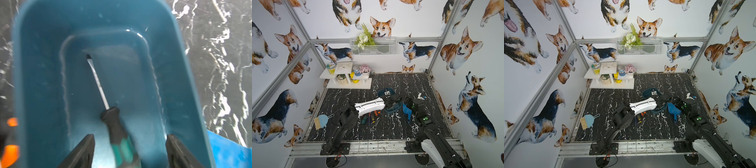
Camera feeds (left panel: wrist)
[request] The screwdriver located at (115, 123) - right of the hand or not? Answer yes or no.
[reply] no
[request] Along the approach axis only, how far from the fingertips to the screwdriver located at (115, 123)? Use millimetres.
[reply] about 43 millimetres
